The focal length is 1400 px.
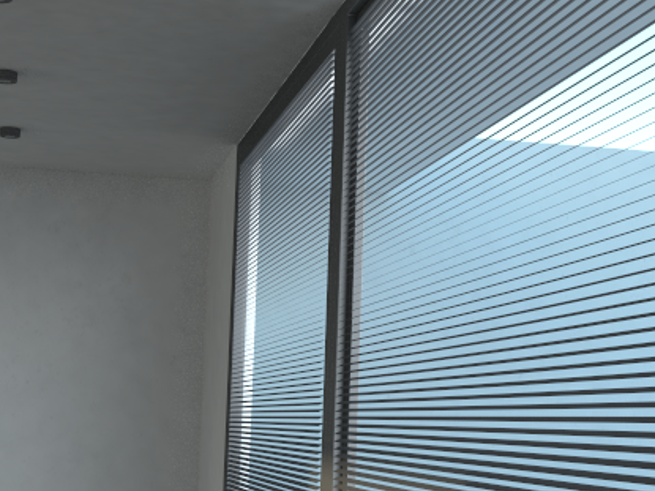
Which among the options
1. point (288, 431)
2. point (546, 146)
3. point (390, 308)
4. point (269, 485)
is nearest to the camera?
point (546, 146)

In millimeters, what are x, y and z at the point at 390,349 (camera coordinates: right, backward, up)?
(133, -2952, -220)

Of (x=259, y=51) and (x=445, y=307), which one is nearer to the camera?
(x=445, y=307)

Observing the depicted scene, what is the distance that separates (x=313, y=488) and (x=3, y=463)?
113 inches

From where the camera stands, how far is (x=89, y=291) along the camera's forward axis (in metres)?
6.34

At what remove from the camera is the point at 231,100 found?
487 centimetres

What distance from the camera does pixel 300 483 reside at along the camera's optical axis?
12.8ft

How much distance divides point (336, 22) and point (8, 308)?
3.01 m

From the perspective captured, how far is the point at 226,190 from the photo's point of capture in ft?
19.3

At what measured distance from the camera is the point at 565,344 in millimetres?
2072

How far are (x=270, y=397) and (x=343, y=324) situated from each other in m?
1.09

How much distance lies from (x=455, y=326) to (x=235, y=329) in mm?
2978

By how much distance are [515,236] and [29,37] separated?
7.39 ft

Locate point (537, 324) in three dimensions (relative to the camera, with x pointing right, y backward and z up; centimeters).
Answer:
(33, -220, -12)

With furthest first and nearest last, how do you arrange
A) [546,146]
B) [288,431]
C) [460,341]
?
[288,431]
[460,341]
[546,146]

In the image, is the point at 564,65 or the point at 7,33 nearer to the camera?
the point at 564,65

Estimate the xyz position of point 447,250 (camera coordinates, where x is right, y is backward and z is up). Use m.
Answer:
(0.23, -2.71, -0.01)

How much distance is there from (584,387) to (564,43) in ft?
1.68

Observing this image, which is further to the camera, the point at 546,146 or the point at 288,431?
the point at 288,431

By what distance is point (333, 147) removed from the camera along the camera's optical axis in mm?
3714

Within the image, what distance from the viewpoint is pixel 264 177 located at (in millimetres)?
4884

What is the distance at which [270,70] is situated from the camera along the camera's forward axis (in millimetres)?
4439

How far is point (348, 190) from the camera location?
3.59 metres
